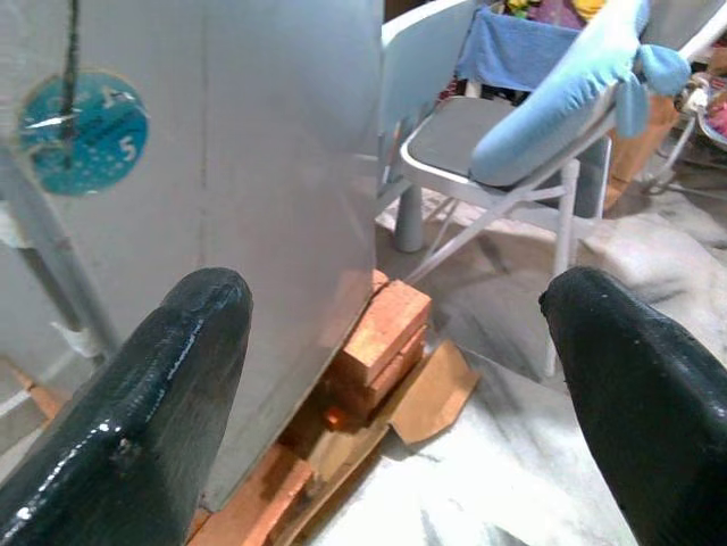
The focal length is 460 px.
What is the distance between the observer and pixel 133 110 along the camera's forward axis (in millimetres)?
305

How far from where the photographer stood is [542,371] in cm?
100.2

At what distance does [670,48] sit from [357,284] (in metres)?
0.561

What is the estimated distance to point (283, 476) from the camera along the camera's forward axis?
2.525ft

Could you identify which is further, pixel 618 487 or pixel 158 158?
pixel 158 158

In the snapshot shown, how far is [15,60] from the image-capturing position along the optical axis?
0.787 feet

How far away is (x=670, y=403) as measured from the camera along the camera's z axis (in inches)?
2.54

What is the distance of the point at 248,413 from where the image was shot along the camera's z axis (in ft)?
1.954

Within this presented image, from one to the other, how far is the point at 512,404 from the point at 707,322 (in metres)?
0.581

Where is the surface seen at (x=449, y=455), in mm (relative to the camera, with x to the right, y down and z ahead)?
(159, 354, 866)

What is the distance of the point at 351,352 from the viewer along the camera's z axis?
31.52 inches

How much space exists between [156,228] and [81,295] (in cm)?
7.2

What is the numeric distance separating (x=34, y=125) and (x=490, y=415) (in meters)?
0.884

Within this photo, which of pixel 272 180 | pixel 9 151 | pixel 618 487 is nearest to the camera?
pixel 618 487

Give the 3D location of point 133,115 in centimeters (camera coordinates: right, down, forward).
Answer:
(-15.5, -10.2, 30.7)

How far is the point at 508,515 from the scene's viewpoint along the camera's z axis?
0.795m

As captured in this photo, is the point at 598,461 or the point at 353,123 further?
the point at 353,123

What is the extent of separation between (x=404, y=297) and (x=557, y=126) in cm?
40.5

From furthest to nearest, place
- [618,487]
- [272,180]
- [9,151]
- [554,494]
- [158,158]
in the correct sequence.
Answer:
[554,494] > [272,180] > [158,158] > [9,151] > [618,487]

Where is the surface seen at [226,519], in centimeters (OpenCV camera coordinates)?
(-21.7, 39.4, 71.6)

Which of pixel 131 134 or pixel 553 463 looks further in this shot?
pixel 553 463

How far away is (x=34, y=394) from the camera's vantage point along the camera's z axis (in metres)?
0.726

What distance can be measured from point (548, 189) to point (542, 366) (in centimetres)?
44.0
